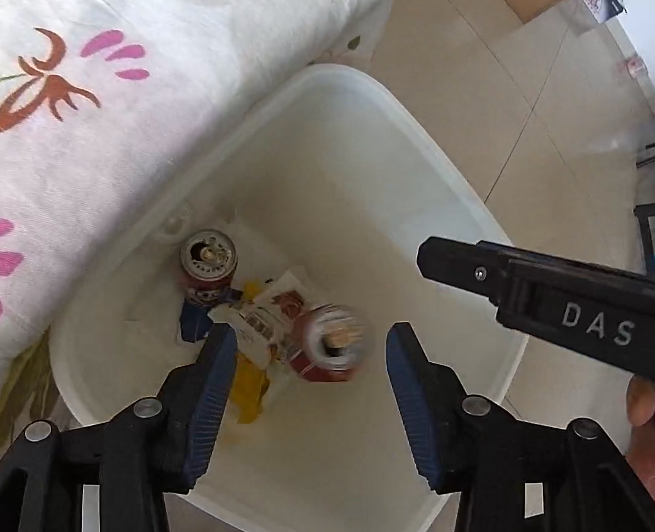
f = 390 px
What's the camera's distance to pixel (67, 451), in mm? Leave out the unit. 63
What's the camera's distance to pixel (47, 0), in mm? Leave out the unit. 79
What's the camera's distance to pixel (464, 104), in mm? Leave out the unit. 660
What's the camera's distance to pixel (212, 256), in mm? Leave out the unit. 327
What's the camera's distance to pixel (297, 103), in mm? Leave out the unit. 195
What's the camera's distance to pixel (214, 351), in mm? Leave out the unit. 97
